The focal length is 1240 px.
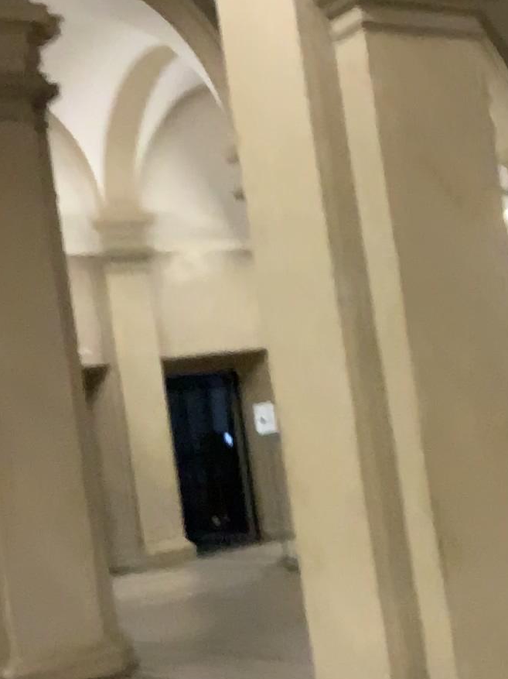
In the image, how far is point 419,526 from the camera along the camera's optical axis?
4.72 metres

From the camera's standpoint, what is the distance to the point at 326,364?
15.8 ft

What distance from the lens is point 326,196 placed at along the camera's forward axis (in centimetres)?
493

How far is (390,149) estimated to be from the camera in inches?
193

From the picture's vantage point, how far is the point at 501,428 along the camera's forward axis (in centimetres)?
481

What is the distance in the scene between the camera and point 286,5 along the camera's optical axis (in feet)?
16.3

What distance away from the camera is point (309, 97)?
16.2ft

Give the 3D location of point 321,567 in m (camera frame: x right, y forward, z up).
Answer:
(0.27, 4.95, -0.92)

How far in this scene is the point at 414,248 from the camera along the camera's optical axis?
486cm

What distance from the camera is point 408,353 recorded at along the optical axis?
4.79 metres
